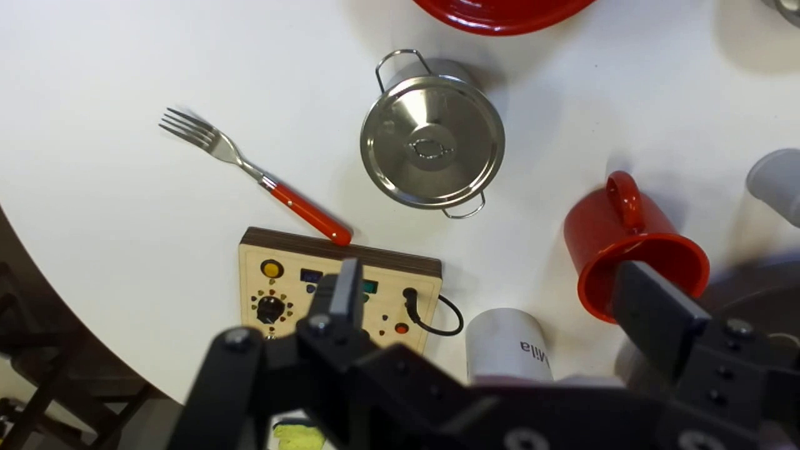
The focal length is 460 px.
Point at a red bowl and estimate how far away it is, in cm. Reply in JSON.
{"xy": [492, 17], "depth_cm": 28.1}
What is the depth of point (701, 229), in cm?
41.6
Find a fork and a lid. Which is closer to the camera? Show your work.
Fork: pixel (182, 124), depth ≈ 39.4 cm
Lid: pixel (432, 132), depth ≈ 31.1 cm
Comparison: 31.1 < 39.4
Closer to the camera: lid
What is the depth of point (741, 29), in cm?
32.4
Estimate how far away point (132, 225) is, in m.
0.463
